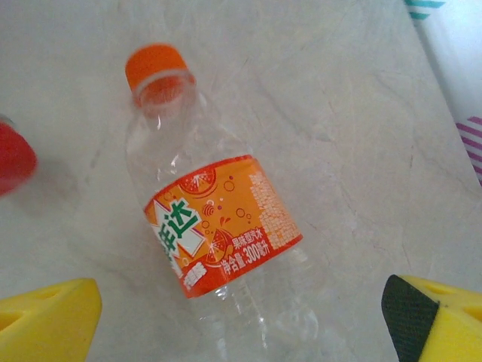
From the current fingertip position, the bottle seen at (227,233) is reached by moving 0.5 cm left, 1.0 cm up and 1.8 cm forward.
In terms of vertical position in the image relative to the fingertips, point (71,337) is further down.
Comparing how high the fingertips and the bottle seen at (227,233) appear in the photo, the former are lower.
